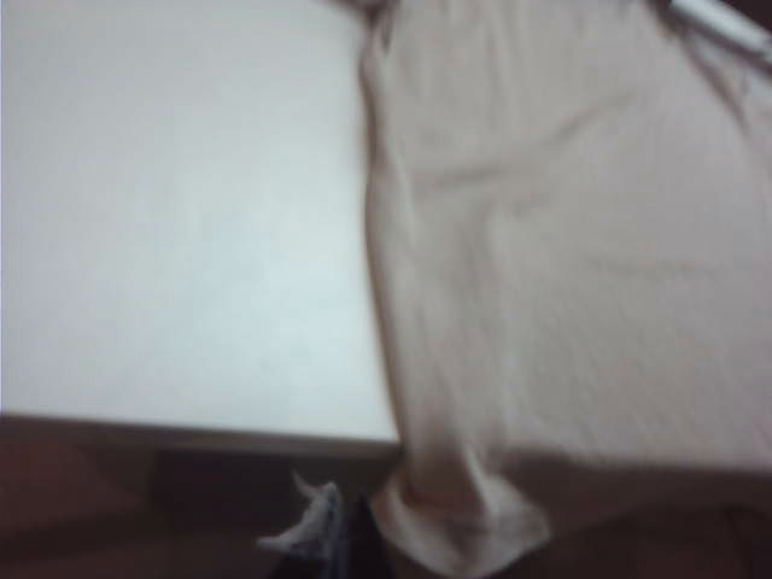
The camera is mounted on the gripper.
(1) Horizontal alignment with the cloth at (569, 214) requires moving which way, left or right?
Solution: right
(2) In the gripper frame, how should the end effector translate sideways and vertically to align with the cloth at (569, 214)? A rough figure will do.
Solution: right: 12 cm / down: 5 cm
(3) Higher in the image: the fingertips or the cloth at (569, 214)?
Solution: the cloth at (569, 214)
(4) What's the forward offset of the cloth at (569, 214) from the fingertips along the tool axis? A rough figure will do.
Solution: approximately 27 cm
